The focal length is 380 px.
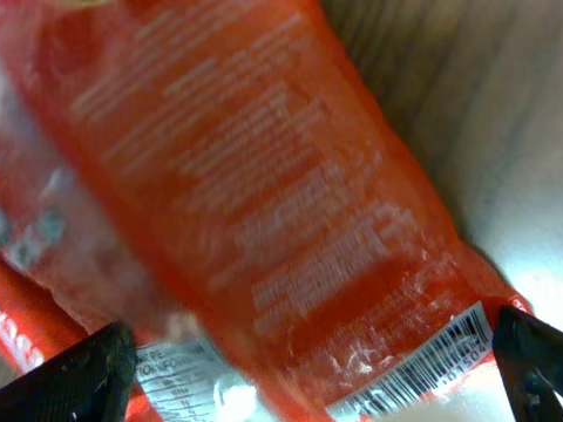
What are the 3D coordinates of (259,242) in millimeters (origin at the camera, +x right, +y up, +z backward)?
(-5, -7, -91)

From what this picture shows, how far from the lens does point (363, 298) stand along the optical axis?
0.09m

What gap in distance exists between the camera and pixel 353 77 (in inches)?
3.54

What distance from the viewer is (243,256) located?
9.2 centimetres

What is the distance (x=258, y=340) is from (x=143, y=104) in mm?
62

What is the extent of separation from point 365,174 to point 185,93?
45 millimetres

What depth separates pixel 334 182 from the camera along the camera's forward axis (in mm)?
89

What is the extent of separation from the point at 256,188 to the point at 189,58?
0.03 meters

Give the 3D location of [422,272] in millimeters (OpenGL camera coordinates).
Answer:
(34, -15, -89)

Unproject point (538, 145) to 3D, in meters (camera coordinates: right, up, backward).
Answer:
(0.061, 0.016, -0.086)

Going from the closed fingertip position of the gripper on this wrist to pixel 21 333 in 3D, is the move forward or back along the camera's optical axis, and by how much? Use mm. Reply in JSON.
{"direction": "forward", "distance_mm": 18}

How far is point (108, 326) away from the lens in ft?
0.30

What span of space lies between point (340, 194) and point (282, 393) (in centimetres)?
5.3

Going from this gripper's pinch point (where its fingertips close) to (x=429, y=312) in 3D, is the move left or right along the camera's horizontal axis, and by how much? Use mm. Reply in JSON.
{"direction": "right", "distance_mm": 30}

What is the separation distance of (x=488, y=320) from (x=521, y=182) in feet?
0.12

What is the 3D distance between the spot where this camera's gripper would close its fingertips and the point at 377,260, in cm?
2.9

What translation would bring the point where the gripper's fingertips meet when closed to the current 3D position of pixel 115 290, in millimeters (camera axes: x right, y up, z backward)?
(-47, 15, -3)

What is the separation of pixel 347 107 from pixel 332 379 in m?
0.07

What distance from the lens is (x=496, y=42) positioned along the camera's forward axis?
0.08 metres

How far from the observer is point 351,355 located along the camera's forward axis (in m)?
0.09

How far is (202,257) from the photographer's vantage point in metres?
0.09

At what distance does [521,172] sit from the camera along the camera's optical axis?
0.09m
